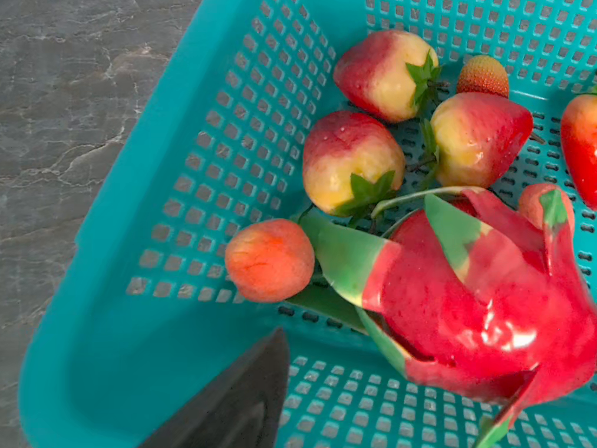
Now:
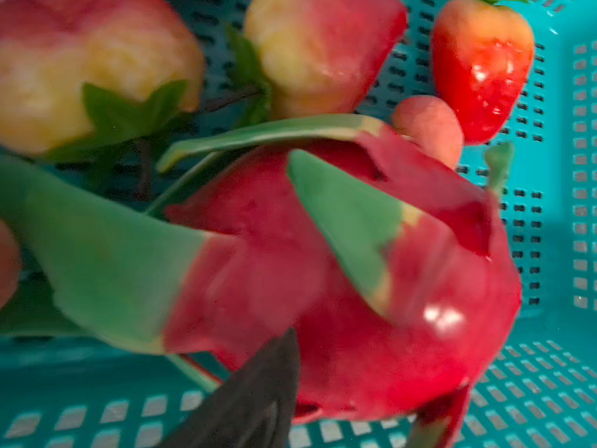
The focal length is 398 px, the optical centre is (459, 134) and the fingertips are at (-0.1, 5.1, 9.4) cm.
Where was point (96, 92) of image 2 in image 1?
[356, 178]
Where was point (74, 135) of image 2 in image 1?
[345, 200]
